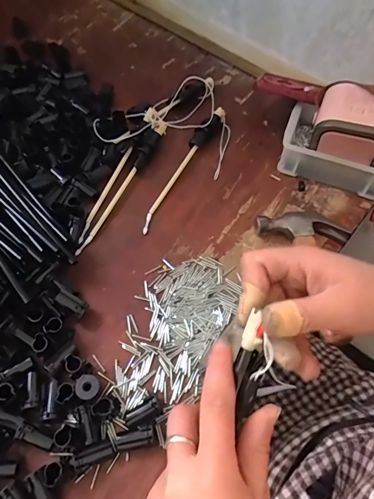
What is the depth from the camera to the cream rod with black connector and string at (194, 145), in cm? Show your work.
Edges: (225, 113), (142, 230)
Actual size across the line of sight ≈ 19.3 cm
Apparent size = sqrt((225 - 142)^2 + (230 - 113)^2) = 143 px
Focal length ≈ 370 px
Depth = focal length * actual size / apparent size = 370 * 19.3 / 143 = 49.9 cm
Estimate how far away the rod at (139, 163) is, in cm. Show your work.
Edges: (156, 120), (80, 253)
Actual size across the line of sight ≈ 20.2 cm
Apparent size = sqrt((156 - 80)^2 + (253 - 120)^2) = 153 px
Depth = focal length * actual size / apparent size = 370 * 20.2 / 153 = 48.8 cm
